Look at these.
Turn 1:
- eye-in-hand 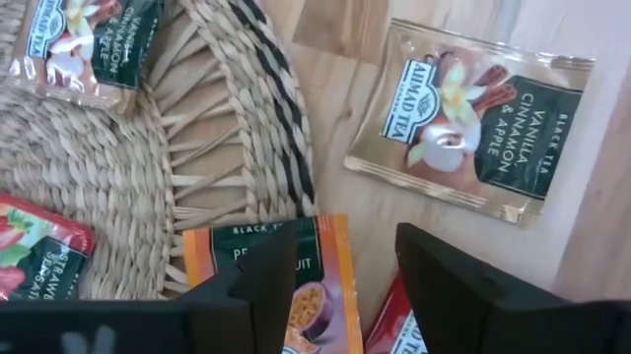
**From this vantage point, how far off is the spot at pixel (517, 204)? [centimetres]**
12.3 centimeters

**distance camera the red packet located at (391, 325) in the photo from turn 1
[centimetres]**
12.7 centimeters

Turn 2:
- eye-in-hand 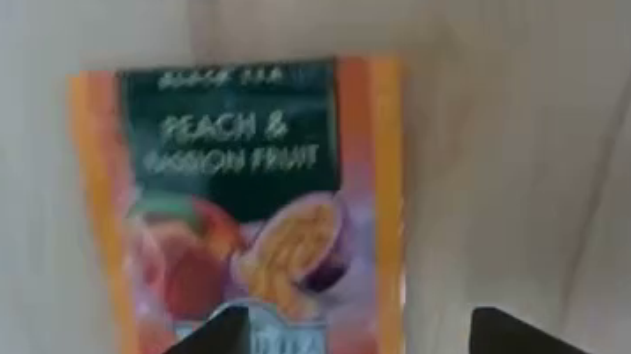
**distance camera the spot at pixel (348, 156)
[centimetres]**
10.6 centimeters

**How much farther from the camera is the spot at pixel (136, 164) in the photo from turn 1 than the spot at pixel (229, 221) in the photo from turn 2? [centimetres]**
3.5 centimeters

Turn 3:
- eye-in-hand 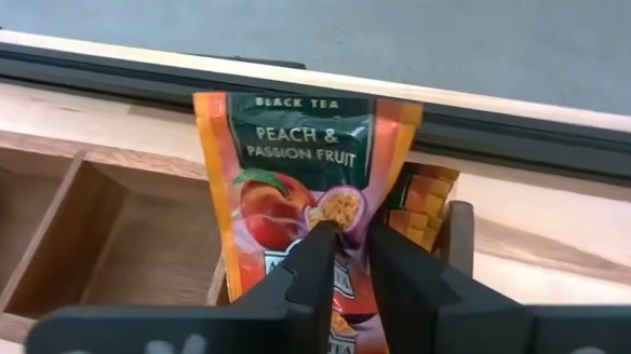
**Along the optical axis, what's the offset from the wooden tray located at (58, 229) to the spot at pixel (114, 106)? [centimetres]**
7.8 centimeters

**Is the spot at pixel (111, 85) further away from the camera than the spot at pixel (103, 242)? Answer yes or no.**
Yes

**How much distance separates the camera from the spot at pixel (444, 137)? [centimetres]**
18.1 centimeters

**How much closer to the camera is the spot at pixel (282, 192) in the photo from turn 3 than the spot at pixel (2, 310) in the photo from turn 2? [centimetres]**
3.1 centimeters

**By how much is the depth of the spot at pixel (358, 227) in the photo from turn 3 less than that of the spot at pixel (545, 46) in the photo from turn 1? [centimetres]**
2.7 centimeters

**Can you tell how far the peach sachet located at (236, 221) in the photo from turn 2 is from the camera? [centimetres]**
11.1 centimeters

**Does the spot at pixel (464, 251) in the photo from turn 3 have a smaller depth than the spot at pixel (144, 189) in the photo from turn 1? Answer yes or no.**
Yes

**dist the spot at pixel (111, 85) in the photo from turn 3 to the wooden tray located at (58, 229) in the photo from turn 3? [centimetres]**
11.2 centimeters

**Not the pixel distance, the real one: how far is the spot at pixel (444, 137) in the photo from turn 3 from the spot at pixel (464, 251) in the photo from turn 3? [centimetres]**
8.6 centimeters

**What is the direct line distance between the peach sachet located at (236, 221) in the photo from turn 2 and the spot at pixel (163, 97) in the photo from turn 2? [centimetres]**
2.7 centimeters

